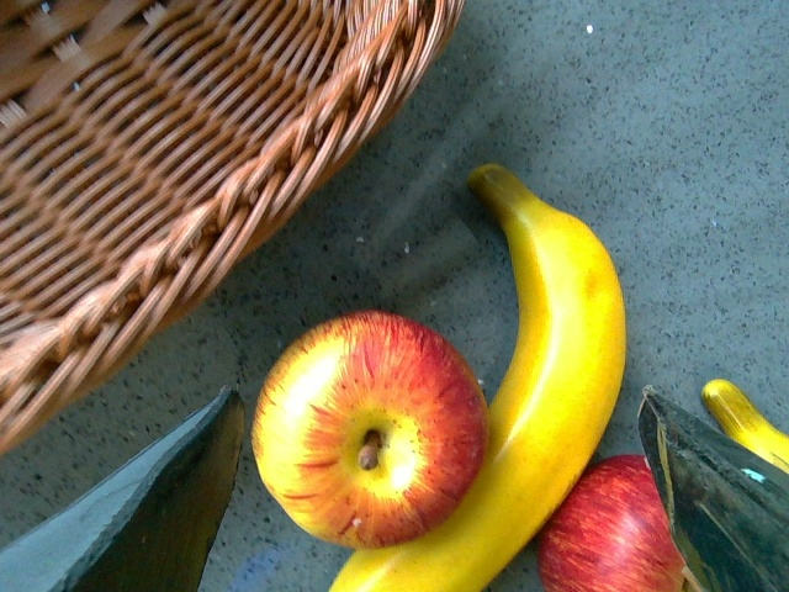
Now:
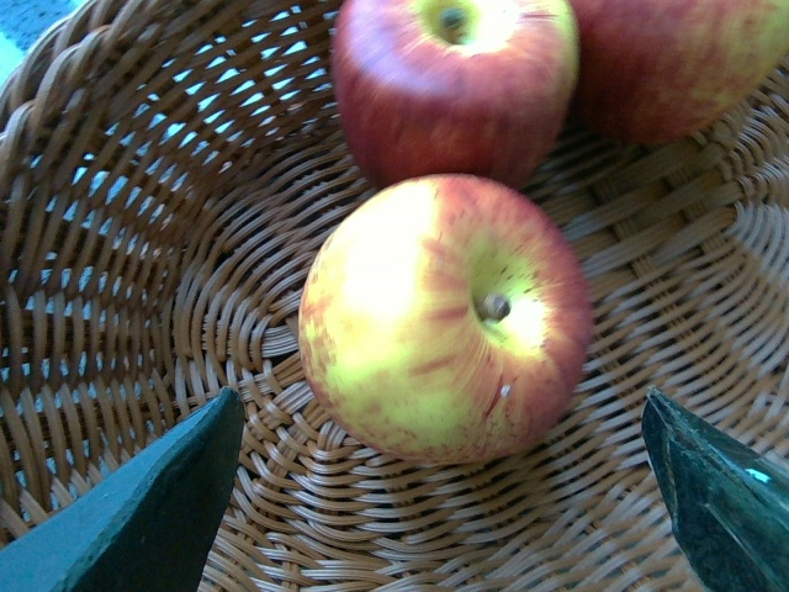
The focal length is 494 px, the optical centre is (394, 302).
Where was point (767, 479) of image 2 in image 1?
on the gripper
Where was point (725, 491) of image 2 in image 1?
on the gripper
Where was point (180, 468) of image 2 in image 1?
on the gripper
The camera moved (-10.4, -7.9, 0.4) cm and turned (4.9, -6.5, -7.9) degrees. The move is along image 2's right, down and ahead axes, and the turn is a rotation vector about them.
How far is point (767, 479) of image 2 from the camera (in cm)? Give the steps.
Match in image 1: it moves with the camera, so can't triangulate
Depth ≈ 7.2 cm
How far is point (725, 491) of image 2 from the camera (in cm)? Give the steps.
Match in image 1: it moves with the camera, so can't triangulate
Depth ≈ 7.6 cm
